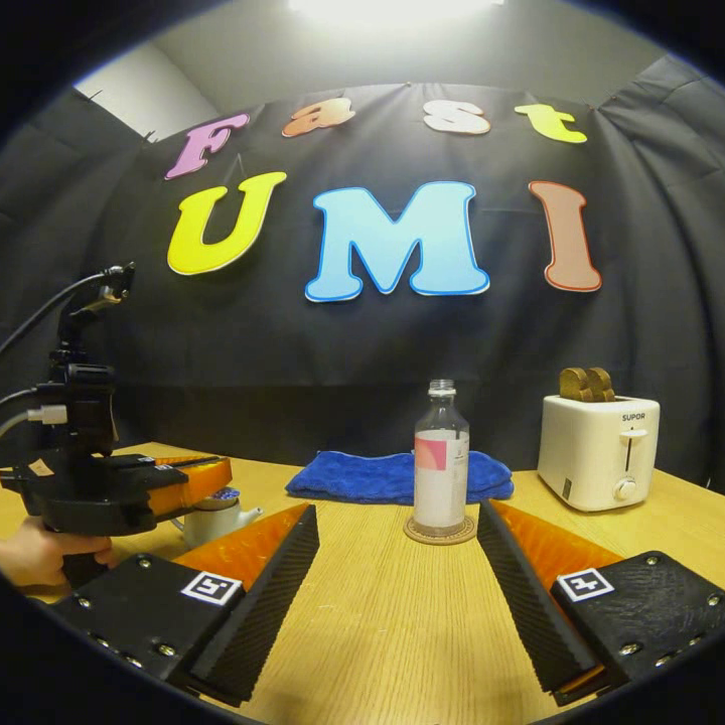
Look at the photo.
Input: Looking at the picture, what's the actual width of the bottle? No need to be exact. Say it as you would aloud.
Output: two inches
Input: Estimate the true distance between the bottle at x=440, y=451 and the blue cloth at x=341, y=476. No need to be exact. Say it as you would aloud.
Output: nine inches
